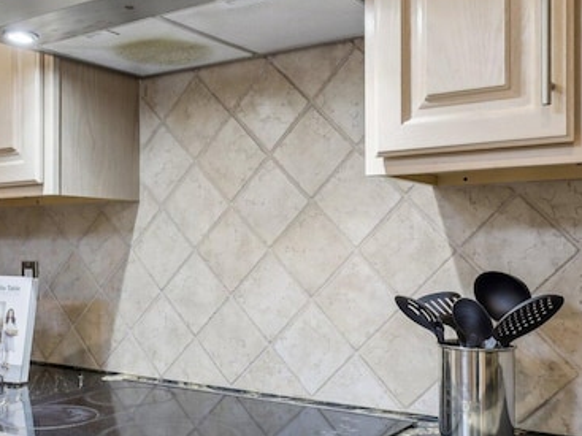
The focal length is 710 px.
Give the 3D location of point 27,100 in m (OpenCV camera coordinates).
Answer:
(-0.63, -0.28, 1.66)

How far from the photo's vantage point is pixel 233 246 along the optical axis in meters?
1.76

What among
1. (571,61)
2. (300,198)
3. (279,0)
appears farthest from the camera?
(300,198)

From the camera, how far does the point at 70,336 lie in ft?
6.67

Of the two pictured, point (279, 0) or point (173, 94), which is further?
point (173, 94)

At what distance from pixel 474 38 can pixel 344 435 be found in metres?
0.74

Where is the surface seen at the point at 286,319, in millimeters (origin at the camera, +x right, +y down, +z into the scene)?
(-12, 238, 1677)

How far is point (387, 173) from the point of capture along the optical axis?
124 centimetres

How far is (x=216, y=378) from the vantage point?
178 cm

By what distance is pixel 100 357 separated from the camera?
6.47ft

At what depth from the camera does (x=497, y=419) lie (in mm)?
1216

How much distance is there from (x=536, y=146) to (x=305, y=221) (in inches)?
25.6

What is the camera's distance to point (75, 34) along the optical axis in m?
1.51

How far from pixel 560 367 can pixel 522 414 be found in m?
0.12

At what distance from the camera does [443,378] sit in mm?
1246

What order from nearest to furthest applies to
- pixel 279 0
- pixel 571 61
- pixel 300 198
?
1. pixel 571 61
2. pixel 279 0
3. pixel 300 198

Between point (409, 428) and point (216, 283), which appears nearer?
point (409, 428)

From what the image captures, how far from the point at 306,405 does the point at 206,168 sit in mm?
634

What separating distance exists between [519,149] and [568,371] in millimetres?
497

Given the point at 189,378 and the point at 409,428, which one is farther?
the point at 189,378

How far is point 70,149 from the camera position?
1.71 m

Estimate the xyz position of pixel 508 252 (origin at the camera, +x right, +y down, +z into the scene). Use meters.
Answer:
(0.42, 0.07, 1.44)

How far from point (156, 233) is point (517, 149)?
1.04 metres
